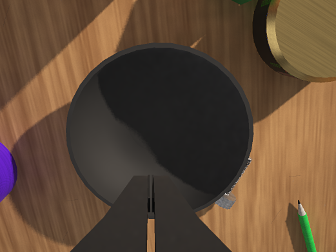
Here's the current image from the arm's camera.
Q1. Operator question: is the can at [309, 22] on the right of the gripper? Answer in JSON.
A1. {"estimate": true}

Q2. How far off is the bowl at [160, 123] from the hand's fingertips in cm? No need to be exact. Answer in JSON.
A2. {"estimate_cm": 10}

Q3. How far forward of the tool tip is the can at [309, 22], along the tool axis in cm? No need to be exact. Answer in JSON.
A3. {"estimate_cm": 7}

Q4. need the TCP aimed at the can at [309, 22], camera frame up or down? Answer in JSON.
A4. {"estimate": "up"}

